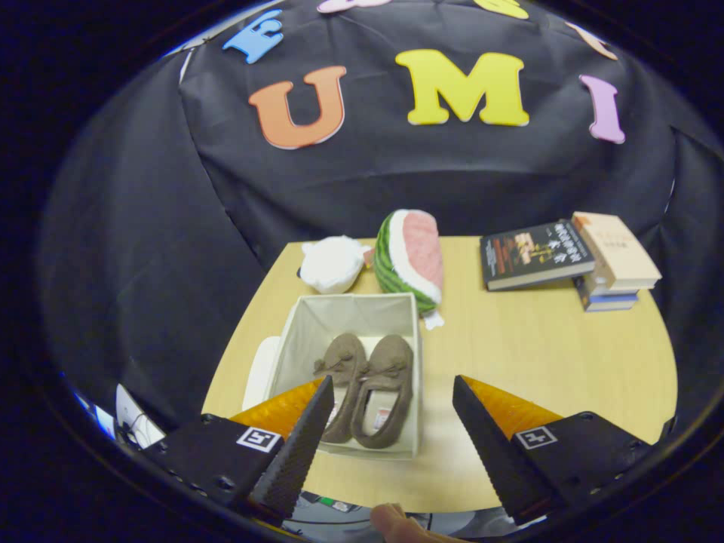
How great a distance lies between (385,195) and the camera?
74.6 centimetres

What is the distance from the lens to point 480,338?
420 millimetres

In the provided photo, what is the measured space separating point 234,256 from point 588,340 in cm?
119.8

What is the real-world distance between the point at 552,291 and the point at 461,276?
0.793 ft

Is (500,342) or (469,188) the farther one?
(469,188)

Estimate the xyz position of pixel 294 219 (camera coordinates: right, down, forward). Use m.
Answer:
(-0.262, -0.223, 0.884)

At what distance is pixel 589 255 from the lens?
1.137ft

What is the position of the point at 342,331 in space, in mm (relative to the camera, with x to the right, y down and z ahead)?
(-40, 129, 447)

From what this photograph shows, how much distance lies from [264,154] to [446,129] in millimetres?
594

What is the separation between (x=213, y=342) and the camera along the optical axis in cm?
84.2

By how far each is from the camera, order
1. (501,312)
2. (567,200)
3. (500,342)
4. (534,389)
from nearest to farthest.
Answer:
(534,389) → (500,342) → (501,312) → (567,200)

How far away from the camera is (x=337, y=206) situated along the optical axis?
2.658 feet

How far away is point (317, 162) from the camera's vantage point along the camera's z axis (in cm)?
70.6

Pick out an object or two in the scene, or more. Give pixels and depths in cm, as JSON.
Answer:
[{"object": "open storage box", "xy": [352, 310], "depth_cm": 38.5}, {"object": "table", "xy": [551, 355], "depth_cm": 33.3}, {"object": "plush watermelon slice", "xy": [409, 260], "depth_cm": 45.9}, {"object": "bag", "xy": [330, 265], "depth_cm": 55.2}]

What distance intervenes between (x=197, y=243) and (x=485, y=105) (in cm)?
108.5

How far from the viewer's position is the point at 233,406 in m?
0.400

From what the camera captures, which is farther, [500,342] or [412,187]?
[412,187]

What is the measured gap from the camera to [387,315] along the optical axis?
0.381m
